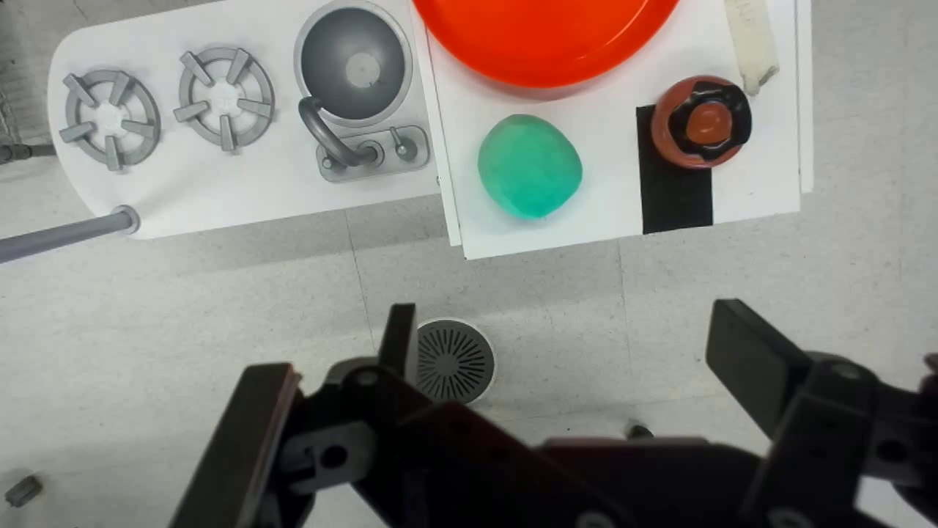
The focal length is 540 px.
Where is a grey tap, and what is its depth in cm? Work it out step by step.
Position in the image: (344, 155)
Opposite edges: (298, 105), (363, 164)
Span in the image = √((363 - 298)² + (164 - 105)²) = 88 px
True span ≈ 9.6 cm
Depth = focal length × true span / span in the image = 540 × 9.6 / 88 = 58.9 cm
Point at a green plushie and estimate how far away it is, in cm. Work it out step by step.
Position in the image: (530, 168)
Opposite edges: (491, 128), (562, 205)
Span in the image = √((562 - 491)² + (205 - 128)²) = 105 px
True span ≈ 6.5 cm
Depth = focal length × true span / span in the image = 540 × 6.5 / 105 = 33.4 cm
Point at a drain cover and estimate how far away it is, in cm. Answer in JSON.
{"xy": [458, 363], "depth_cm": 126.6}
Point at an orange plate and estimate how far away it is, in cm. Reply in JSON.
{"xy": [546, 70], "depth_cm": 35.4}
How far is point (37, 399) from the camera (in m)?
1.376
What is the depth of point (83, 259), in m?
1.276
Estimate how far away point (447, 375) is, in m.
1.273
